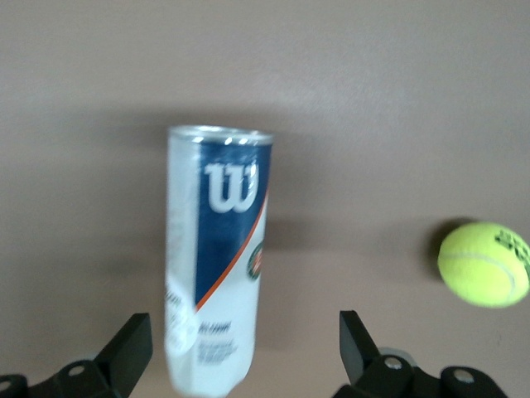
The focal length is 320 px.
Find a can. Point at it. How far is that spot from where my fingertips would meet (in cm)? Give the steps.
Where the fingertips would meet: pixel (245, 317), depth ≈ 16.4 cm
Can: pixel (218, 165), depth ≈ 20.1 cm
Forward = object depth - fingertip depth = 20.1 - 16.4 = 3.7 cm
Right of the fingertips ≈ -2.0 cm
Down from the fingertips ≈ -8.2 cm
Total distance = √(forward² + right² + down²) = √(3.7² + (-2.0)² + (-8.2)²) = 9.2 cm
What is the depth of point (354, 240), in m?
0.293
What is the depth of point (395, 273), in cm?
30.1
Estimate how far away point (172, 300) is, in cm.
23.7
